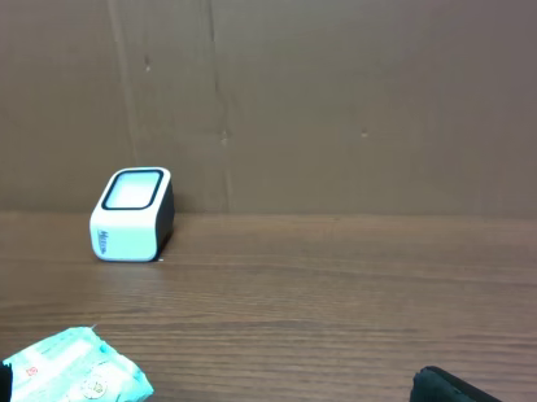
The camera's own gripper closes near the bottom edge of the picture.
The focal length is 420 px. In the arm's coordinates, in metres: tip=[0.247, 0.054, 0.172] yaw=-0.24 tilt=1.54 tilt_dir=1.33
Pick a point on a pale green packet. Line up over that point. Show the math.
Pale green packet: at (81, 387)
Going straight down, the gripper lands: below the picture
Offset right in the picture ≈ -0.076 m
Offset up in the picture ≈ 0.088 m
Picture right, in the arm's axes = (cos(yaw), sin(yaw)) = (cos(-0.24), sin(-0.24)) = (0.971, -0.238)
Picture up, in the arm's axes = (-sin(yaw), cos(yaw)) = (0.238, 0.971)
Move = offset right * picture right + offset up * picture up = -0.076 * (0.971, -0.238) + 0.088 * (0.238, 0.971) = (-0.053, 0.104) m
New position = tip + move = (0.247, 0.054) + (-0.053, 0.104) = (0.194, 0.158) m
Distance to move = sqrt((-0.053)^2 + 0.104^2) = 0.117 m
Lined up already (within 0.02 m)? 0.117 >= 0.02, so no
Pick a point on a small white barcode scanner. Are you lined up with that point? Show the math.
Small white barcode scanner: at (132, 215)
Going straight down, the gripper lands: below the picture
Offset right in the picture ≈ -0.112 m
Offset up in the picture ≈ 0.407 m
Picture right, in the arm's axes = (cos(yaw), sin(yaw)) = (cos(-0.24), sin(-0.24)) = (0.971, -0.238)
Picture up, in the arm's axes = (-sin(yaw), cos(yaw)) = (0.238, 0.971)
Move = offset right * picture right + offset up * picture up = -0.112 * (0.971, -0.238) + 0.407 * (0.238, 0.971) = (-0.012, 0.422) m
New position = tip + move = (0.247, 0.054) + (-0.012, 0.422) = (0.235, 0.476) m
Distance to move = sqrt((-0.012)^2 + 0.422^2) = 0.422 m
Lined up (within 0.02 m)? 0.422 >= 0.02, so no
